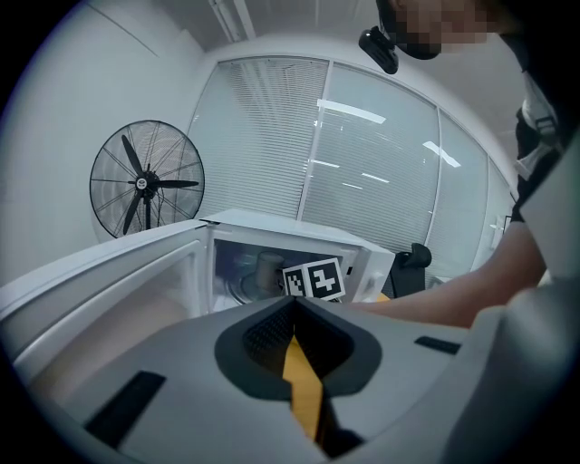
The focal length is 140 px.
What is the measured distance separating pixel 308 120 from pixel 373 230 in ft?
3.03

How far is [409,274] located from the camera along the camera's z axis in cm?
75.2

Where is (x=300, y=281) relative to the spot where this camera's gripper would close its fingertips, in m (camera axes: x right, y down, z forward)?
(0.005, 0.026, 0.100)

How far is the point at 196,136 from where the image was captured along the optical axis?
858mm

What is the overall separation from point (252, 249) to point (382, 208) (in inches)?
36.10

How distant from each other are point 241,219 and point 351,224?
81.1 centimetres

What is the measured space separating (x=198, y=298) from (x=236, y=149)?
1.01 m

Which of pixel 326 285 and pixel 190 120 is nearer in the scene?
pixel 326 285

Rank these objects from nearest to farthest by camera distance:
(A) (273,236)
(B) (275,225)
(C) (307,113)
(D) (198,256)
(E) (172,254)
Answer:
(E) (172,254) < (D) (198,256) < (A) (273,236) < (B) (275,225) < (C) (307,113)

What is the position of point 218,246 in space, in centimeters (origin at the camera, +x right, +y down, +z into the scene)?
(-16.2, 3.4, 28.1)

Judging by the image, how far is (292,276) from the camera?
0.23 m

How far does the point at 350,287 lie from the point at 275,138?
0.99 metres

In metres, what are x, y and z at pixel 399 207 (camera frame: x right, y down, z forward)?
(0.802, -0.185, 0.865)

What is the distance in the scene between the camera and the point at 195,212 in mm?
801

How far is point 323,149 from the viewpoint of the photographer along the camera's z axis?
2.757 ft

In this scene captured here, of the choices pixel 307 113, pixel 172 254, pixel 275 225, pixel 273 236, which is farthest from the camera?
pixel 307 113

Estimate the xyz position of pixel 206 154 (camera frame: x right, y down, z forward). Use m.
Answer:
(-0.669, -0.603, 0.883)

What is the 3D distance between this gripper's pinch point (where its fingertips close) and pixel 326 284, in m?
0.11

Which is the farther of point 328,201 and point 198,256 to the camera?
point 328,201

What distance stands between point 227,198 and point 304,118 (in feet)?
2.65

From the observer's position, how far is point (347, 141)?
0.82 m

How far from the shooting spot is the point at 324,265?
0.713 ft

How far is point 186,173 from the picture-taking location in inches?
28.86

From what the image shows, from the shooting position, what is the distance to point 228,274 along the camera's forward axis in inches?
16.40

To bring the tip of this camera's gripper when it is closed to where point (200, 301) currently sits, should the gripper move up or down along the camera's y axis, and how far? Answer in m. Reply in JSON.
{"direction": "down", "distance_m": 0.078}

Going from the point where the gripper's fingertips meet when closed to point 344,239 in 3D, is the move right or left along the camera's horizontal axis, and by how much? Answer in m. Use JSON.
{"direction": "right", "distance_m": 0.118}
